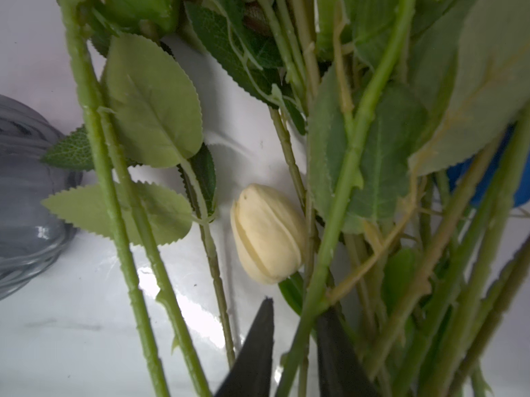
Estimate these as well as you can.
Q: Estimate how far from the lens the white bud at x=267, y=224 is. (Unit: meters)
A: Depth: 0.095 meters.
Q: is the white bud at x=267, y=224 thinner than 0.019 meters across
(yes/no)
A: no
